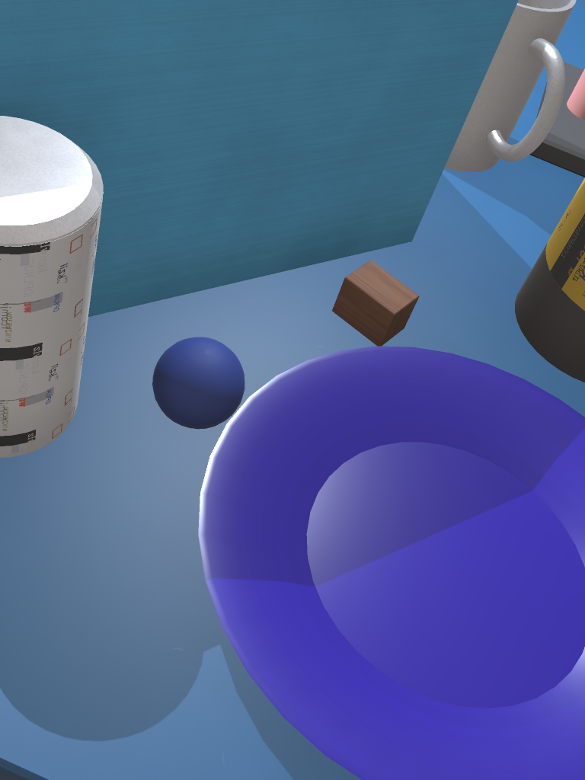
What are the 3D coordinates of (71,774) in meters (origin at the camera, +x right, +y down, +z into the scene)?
(-0.073, 0.127, 0.313)

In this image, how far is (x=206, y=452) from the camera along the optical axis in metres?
0.413

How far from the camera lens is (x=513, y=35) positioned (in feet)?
1.766

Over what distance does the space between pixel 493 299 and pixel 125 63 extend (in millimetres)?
260

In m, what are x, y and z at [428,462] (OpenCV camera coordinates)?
(0.062, 0.033, 0.435)

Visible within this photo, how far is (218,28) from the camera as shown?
1.186ft

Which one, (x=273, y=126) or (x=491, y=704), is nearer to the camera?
(x=491, y=704)

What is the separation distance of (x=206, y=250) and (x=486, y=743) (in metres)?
0.251

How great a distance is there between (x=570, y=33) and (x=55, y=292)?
61.4cm

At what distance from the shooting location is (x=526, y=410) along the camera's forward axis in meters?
0.458

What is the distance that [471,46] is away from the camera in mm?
446

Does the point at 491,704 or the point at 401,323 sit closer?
the point at 491,704

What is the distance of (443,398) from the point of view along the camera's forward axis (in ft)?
1.488

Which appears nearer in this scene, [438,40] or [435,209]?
[438,40]

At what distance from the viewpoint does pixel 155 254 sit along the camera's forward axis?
0.439m

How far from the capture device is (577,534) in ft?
1.403

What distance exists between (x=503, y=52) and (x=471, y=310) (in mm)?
154
